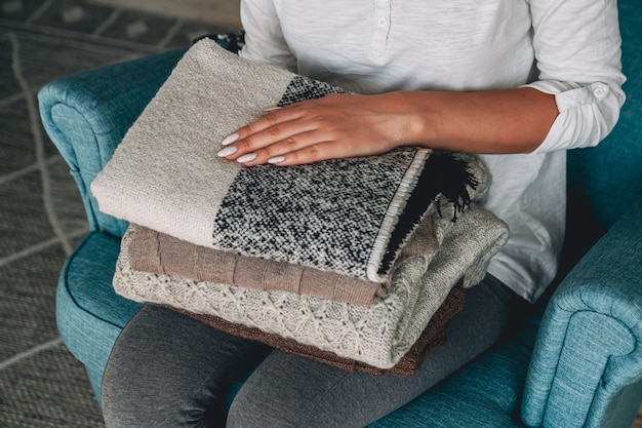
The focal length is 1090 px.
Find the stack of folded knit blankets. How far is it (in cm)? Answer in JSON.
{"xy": [294, 224], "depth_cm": 115.6}
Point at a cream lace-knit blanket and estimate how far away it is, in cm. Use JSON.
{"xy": [338, 318], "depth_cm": 119.5}
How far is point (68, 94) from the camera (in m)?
1.502
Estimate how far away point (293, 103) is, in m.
1.317
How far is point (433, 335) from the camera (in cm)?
128.7
